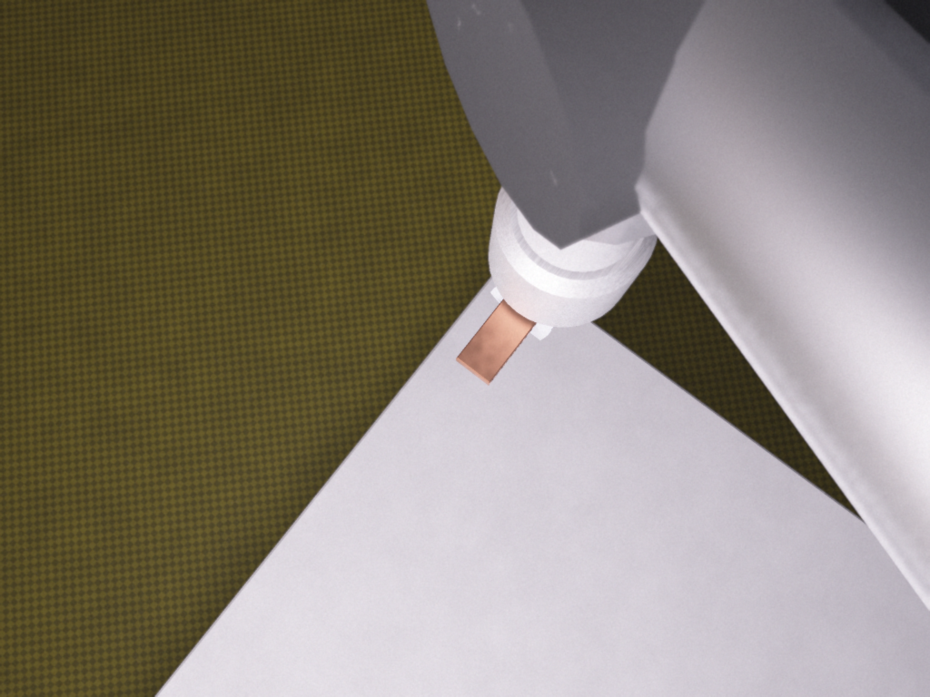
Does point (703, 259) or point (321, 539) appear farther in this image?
point (321, 539)

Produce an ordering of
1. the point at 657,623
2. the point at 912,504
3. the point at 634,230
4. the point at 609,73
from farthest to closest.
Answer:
the point at 657,623 → the point at 634,230 → the point at 609,73 → the point at 912,504

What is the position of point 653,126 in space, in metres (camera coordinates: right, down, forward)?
(0.032, -0.038, 0.158)

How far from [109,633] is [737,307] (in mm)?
1529

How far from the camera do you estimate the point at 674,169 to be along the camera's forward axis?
0.509 feet

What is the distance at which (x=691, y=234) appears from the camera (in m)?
0.16

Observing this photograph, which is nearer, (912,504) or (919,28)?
(912,504)

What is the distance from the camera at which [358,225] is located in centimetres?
163.5

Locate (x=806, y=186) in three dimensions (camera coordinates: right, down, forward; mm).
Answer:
(51, -24, 138)

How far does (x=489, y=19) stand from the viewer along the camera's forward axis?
0.550 feet

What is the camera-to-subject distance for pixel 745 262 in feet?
0.48

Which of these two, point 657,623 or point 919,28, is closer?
point 919,28

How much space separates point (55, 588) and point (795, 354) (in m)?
1.57

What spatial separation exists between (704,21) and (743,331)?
5.2 centimetres

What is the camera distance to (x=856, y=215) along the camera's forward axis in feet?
0.44

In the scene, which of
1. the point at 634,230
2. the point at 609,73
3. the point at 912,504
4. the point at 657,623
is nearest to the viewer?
the point at 912,504

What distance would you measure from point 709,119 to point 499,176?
2.87 inches

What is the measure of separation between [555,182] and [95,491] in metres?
1.51

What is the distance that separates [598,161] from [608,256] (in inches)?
5.11

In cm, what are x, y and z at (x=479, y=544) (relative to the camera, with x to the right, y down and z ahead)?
(1.1, 15.8, 74.0)

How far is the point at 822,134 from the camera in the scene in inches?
5.44

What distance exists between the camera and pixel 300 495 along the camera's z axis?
1527mm

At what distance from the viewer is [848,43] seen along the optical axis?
0.14m
